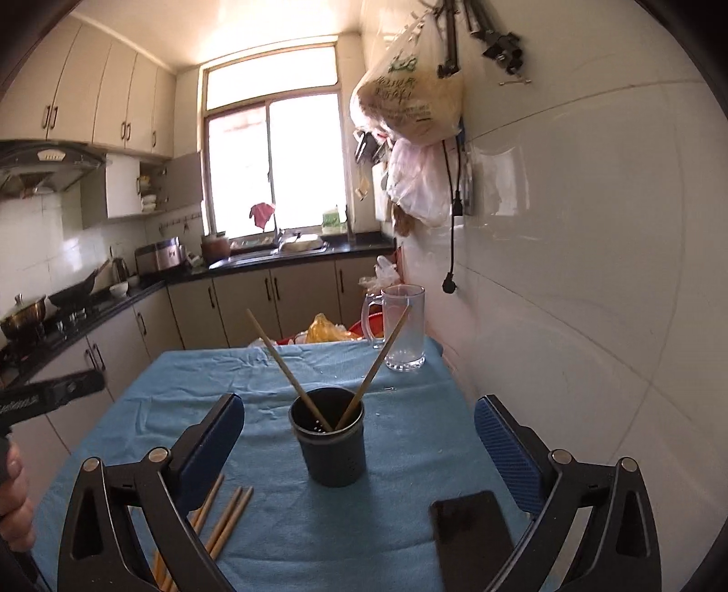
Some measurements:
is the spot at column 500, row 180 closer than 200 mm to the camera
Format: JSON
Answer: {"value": false}
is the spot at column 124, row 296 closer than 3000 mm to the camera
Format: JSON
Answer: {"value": true}
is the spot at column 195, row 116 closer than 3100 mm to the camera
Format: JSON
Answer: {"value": true}
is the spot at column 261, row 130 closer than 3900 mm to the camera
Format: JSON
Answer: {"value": true}
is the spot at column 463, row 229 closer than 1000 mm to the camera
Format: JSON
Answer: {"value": true}
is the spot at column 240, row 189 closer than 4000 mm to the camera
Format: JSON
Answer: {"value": true}
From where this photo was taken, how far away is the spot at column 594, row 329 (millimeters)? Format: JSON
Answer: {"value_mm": 248}
